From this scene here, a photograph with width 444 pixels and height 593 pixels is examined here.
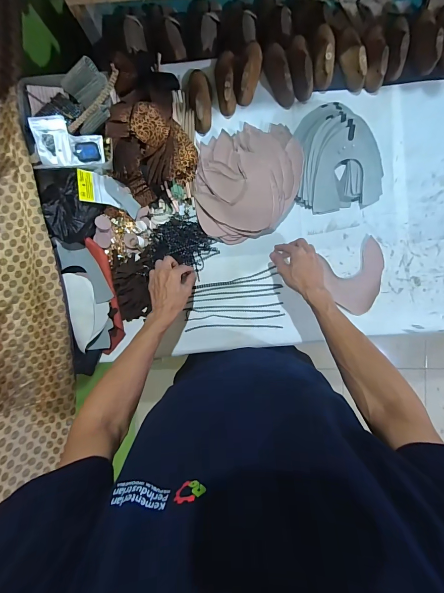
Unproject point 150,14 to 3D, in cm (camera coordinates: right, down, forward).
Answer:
(-19.8, -78.2, 80.3)

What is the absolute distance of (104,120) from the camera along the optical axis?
0.635 meters

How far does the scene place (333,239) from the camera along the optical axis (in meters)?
0.685

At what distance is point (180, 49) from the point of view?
727mm

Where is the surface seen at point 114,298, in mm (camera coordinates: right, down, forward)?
(-254, 5, 685)

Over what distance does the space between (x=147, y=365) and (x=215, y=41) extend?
0.815 meters

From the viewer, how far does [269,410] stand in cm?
37.4

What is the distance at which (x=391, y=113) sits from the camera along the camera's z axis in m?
0.668

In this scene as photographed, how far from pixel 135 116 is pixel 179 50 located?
0.268 m

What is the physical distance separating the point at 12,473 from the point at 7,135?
2.412 ft

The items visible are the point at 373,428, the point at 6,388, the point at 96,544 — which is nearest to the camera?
the point at 96,544

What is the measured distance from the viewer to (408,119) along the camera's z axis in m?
0.670

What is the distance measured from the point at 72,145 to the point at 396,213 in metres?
0.755

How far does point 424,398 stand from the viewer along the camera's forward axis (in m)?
1.506

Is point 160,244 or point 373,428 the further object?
point 160,244

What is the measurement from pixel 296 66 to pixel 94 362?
819 mm

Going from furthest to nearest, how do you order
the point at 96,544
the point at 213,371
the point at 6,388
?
the point at 6,388 → the point at 213,371 → the point at 96,544

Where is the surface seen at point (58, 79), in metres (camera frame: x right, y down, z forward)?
(-0.354, -0.470, 0.626)

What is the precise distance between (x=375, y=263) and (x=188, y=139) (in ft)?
1.686

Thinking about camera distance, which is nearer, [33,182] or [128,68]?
[33,182]

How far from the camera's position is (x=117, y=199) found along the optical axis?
2.148 ft

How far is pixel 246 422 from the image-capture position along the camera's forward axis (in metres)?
0.348

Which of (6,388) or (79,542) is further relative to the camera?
(6,388)
